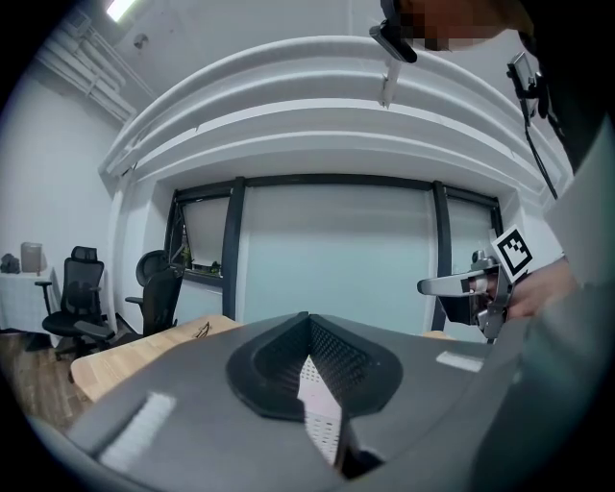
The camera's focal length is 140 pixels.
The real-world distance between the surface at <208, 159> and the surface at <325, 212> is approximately 105.8 cm.
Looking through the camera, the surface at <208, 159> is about 94.5 cm away.
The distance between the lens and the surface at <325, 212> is 113.1 cm.
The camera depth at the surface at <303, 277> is 110.3 cm.
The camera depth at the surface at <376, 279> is 101.9 cm.
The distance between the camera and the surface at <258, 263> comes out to 117.0 cm.
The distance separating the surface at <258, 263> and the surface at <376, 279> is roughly 95.0 cm.
